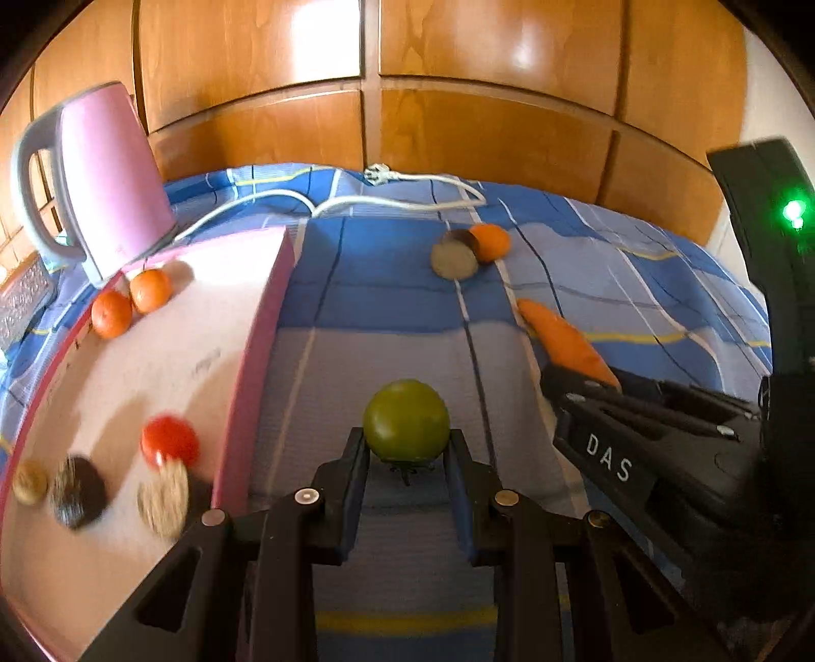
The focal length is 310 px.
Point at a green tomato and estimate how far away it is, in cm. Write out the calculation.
Pixel: (406, 421)
Opposite edges: (363, 421), (449, 421)
Span in pixels = 449 - 363 = 86 px
Physical span: about 3.1 cm
Distance from the camera = focal length * physical span / span in pixels = 310 * 3.1 / 86 = 11.2 cm
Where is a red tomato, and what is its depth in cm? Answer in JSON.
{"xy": [168, 437], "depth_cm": 10.0}
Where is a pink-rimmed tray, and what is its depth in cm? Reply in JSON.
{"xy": [193, 359], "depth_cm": 16.0}
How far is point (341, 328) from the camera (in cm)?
18.9
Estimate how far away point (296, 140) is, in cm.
35.5
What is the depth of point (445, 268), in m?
0.227
